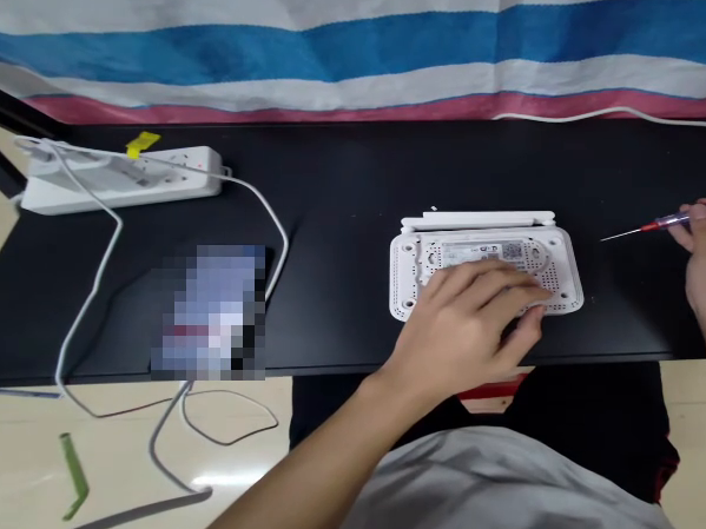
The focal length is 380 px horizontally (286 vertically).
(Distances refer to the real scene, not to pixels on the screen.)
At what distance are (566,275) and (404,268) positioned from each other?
6.17 inches

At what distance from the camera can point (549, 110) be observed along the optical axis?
414 mm

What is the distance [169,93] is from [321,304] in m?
0.353

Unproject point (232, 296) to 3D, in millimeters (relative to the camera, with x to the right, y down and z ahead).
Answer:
(-119, 43, 476)

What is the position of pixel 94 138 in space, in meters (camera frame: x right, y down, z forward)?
(-0.315, -0.220, 0.601)

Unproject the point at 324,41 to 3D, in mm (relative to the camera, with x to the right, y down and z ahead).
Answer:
(-26, -268, 344)

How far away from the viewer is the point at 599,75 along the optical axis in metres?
0.343

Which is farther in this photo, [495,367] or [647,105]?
[647,105]

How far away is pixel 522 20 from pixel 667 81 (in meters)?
0.206

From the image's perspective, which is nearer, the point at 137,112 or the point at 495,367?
the point at 495,367

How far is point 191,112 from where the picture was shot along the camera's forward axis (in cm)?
54.3

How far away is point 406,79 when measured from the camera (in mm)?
392

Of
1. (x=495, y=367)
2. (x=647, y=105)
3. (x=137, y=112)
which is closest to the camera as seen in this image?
(x=495, y=367)

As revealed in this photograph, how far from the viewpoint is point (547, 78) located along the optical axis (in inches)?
13.92

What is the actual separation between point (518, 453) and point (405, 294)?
273mm

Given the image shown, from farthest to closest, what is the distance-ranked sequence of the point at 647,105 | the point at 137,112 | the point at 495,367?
1. the point at 137,112
2. the point at 647,105
3. the point at 495,367

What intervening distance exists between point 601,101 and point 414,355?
0.456 m

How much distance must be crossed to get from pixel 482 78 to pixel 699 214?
303 millimetres

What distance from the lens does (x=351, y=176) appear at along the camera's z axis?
0.476 metres

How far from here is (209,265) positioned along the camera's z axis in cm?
47.9

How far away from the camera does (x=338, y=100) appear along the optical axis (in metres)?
0.443

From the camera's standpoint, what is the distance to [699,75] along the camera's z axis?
0.972 feet
